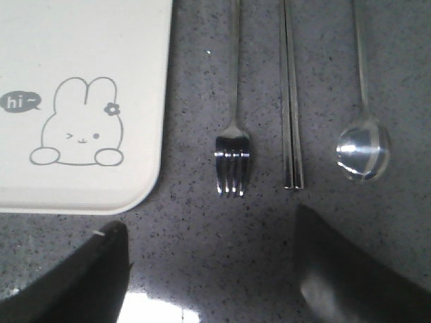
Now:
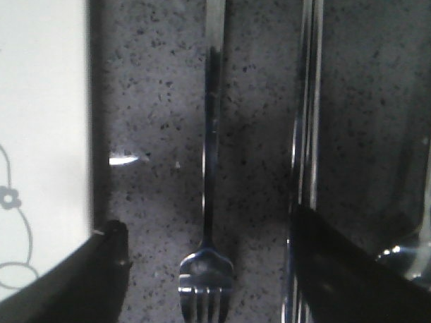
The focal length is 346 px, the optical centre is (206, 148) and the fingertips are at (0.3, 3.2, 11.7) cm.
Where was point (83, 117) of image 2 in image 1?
[163, 58]
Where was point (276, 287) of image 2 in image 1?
[279, 167]
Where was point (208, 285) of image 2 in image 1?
[234, 150]
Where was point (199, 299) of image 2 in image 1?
[228, 161]
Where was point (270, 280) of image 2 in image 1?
[274, 162]
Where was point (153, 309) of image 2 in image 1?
[195, 184]
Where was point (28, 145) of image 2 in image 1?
[128, 80]
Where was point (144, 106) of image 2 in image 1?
[195, 62]
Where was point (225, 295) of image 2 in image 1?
[245, 159]
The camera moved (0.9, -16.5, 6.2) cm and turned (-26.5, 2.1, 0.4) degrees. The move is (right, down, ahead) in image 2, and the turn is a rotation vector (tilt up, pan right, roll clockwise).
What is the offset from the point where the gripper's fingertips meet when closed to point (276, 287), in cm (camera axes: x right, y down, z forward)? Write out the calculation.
In image 1: (279, 167)
Lens distortion: small
Corrected for the turn = (279, 167) rotated by (26.5, -2.1, -0.4) degrees = (271, -1)
Shift in y = -1 - 287 = -288 px
Pixels from centre = -1 - 148 = -149 px
Depth = (focal length * move down - pixels from centre * move ahead) / shift = (346 * (-16.5) - (-149) * 6.2) / (-288) = (-5709 - (-923.8)) / (-288) = -4785.2 / (-288) = 16.6 cm
Right of the camera = (x - centre x) * depth / focal length = (276 - 206) * 16.6 / 346 = 3.4 cm
Down from the camera = (y - centre y) * depth / focal length = (287 - 148) * 16.6 / 346 = 6.7 cm
From the fingertips = (right, down, depth) - fingertips = (3.4, 6.7, 16.6) - (0.3, 3.2, 11.7) = (3.1, 3.5, 4.9) cm
If I closed now, would that point be between the fingertips? no
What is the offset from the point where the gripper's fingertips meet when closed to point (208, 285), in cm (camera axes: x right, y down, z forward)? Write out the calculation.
In image 1: (234, 150)
Lens distortion: small
Corrected for the turn = (234, 150) rotated by (26.5, -2.1, -0.4) degrees = (223, -22)
Shift in y = -22 - 285 = -307 px
Pixels from centre = -22 - 148 = -170 px
Depth = (focal length * move down - pixels from centre * move ahead) / shift = (346 * (-16.5) - (-170) * 6.2) / (-307) = (-5709 - (-1054)) / (-307) = -4655 / (-307) = 15.2 cm
Right of the camera = (x - centre x) * depth / focal length = (208 - 206) * 15.2 / 346 = 0.1 cm
Down from the camera = (y - centre y) * depth / focal length = (285 - 148) * 15.2 / 346 = 6.0 cm
From the fingertips = (right, down, depth) - fingertips = (0.1, 6.0, 15.2) - (0.3, 3.2, 11.7) = (-0.2, 2.8, 3.5) cm
If I closed now, would that point be between the fingertips? no
